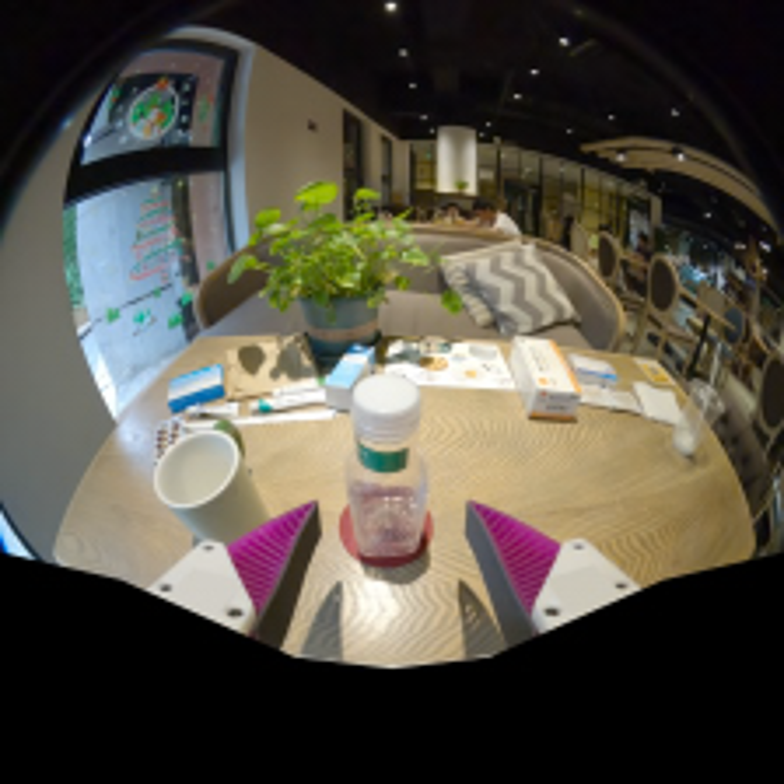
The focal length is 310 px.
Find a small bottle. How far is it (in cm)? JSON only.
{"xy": [386, 470], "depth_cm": 18.2}
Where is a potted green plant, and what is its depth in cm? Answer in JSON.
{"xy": [337, 271], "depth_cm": 40.7}
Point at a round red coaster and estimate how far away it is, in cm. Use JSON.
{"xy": [407, 558], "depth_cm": 24.3}
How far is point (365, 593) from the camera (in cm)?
21.6
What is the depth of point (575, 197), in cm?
433.7
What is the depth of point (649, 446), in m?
0.337
